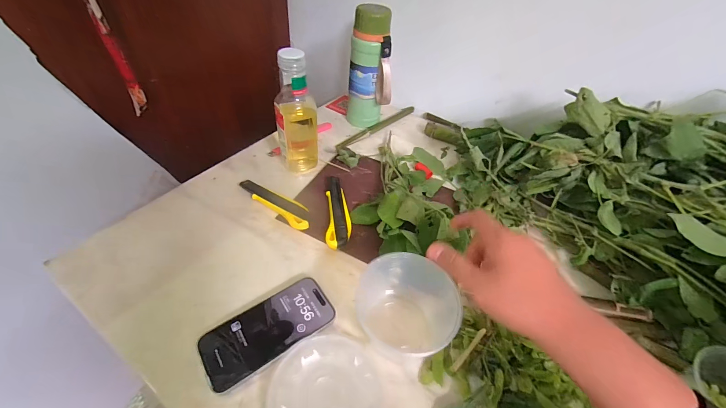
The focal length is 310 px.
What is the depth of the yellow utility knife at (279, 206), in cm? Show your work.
Opposite edges: (243, 180), (308, 228)
Real size across the view: about 12.8 cm
Size in the image = sqrt((308 - 243)^2 + (228 - 180)^2) = 81 px
Depth = focal length * real size / size in the image = 310 * 12.8 / 81 = 49.0 cm
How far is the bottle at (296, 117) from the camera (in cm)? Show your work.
Opposite edges: (287, 47), (304, 172)
Real size across the view: about 20.5 cm
Size in the image = sqrt((304 - 287)^2 + (172 - 47)^2) = 126 px
Depth = focal length * real size / size in the image = 310 * 20.5 / 126 = 50.4 cm
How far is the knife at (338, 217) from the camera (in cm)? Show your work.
Opposite edges: (337, 177), (337, 249)
Real size across the view: about 11.3 cm
Size in the image = 249 - 177 = 72 px
Depth = focal length * real size / size in the image = 310 * 11.3 / 72 = 48.7 cm
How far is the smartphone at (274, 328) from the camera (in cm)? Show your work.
Opposite edges: (204, 369), (323, 293)
Real size across the view: about 16.4 cm
Size in the image = sqrt((323 - 204)^2 + (369 - 293)^2) = 141 px
Depth = focal length * real size / size in the image = 310 * 16.4 / 141 = 36.1 cm
